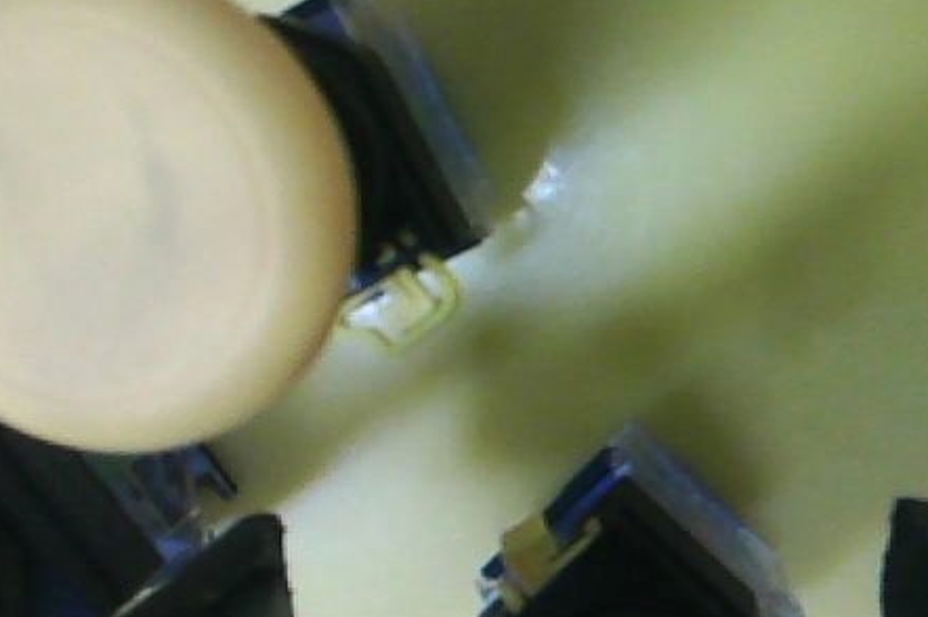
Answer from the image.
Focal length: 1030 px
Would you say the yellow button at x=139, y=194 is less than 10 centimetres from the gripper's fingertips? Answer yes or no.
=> Yes.
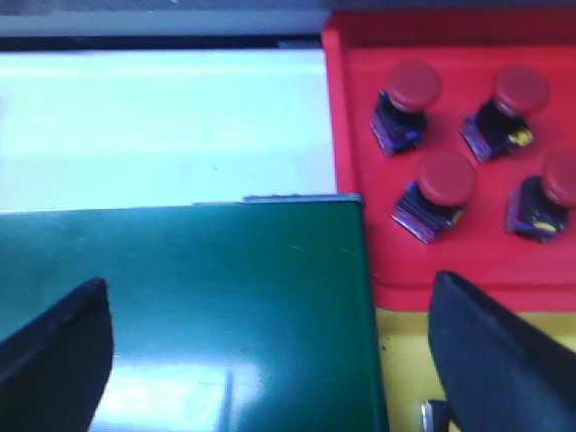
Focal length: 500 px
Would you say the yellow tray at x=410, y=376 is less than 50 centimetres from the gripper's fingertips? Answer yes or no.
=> Yes.
